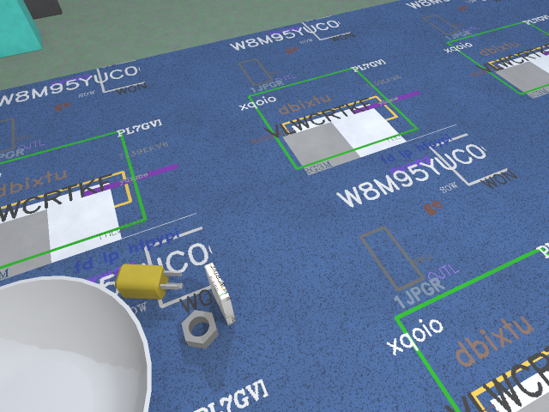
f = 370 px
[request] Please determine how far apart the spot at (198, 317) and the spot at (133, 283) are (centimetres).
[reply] 6
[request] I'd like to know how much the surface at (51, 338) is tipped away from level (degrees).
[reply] 31
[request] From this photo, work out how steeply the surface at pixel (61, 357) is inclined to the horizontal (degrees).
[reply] 6
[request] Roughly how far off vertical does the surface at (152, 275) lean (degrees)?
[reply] 89
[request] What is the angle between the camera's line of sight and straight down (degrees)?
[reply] 38
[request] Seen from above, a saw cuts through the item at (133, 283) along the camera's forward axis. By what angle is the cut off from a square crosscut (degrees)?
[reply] 2
